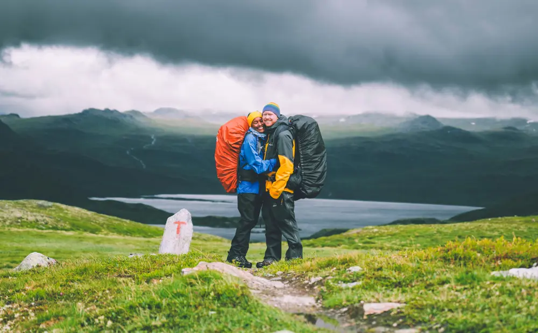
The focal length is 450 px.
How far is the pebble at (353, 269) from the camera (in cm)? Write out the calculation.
Edge pixels: (346, 269), (362, 268)
Real size ≈ 34.6 cm
Size in the image = √((362 − 346)² + (269 − 268)²) = 16 px
Distance from the camera = focal length × real size ÷ size in the image = 450 × 34.6 ÷ 16 = 973.1 cm
